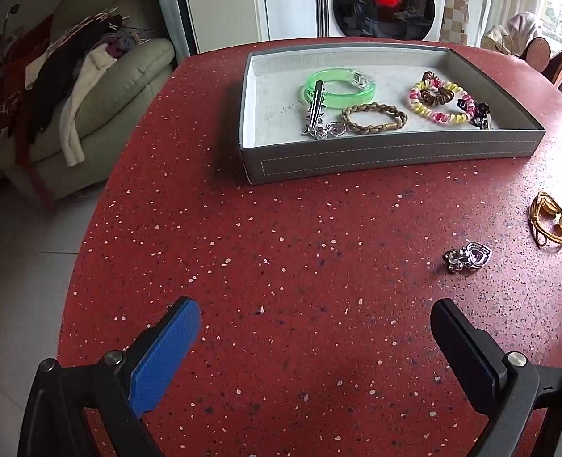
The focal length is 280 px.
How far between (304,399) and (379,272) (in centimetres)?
8.4

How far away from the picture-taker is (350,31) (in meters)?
1.022

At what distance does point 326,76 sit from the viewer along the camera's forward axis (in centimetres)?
27.8

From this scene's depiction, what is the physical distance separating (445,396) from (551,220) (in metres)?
0.176

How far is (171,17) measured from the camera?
2.540 feet

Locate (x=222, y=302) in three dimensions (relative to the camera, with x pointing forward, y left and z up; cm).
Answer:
(15.8, 3.5, -4.4)

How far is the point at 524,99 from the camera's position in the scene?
25.8 centimetres

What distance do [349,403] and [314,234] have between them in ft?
0.342

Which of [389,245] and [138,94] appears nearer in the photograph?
[389,245]

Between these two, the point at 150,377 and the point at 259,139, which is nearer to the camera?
the point at 150,377

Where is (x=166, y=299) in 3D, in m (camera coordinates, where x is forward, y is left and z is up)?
(0.164, 0.075, -0.046)

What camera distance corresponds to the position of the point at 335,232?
0.572 feet

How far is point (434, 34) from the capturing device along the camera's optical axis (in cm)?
95.5

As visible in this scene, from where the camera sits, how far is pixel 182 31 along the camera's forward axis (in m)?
0.827

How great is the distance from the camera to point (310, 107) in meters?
0.235

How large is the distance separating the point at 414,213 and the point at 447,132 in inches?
2.69

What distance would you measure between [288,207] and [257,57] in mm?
232

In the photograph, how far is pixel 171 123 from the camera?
0.953ft

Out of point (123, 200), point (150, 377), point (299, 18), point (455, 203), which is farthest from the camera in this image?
point (299, 18)

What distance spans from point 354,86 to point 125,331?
1.043ft

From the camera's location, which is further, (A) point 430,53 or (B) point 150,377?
(A) point 430,53

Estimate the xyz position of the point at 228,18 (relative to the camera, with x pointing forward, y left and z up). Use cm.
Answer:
(78.8, 22.1, 76.6)

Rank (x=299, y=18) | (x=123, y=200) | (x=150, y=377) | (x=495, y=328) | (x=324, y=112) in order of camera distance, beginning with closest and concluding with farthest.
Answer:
1. (x=150, y=377)
2. (x=495, y=328)
3. (x=123, y=200)
4. (x=324, y=112)
5. (x=299, y=18)
